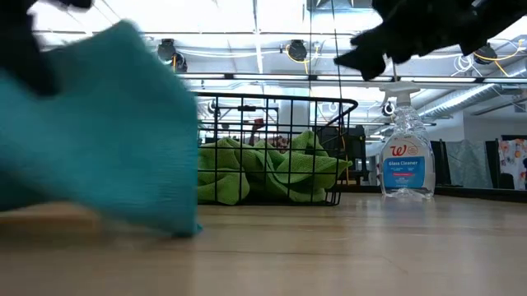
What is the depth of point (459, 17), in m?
0.38
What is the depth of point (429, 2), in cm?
30.7
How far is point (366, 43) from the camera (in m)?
0.35
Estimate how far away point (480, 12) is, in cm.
39.8
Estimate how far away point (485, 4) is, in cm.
38.7
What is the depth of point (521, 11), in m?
0.37
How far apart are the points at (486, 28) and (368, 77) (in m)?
0.18
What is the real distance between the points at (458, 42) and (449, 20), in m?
0.13
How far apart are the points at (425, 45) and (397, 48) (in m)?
0.07
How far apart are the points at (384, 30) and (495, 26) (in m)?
0.19
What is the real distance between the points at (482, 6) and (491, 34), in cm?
4.7
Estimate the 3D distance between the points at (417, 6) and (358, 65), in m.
0.10
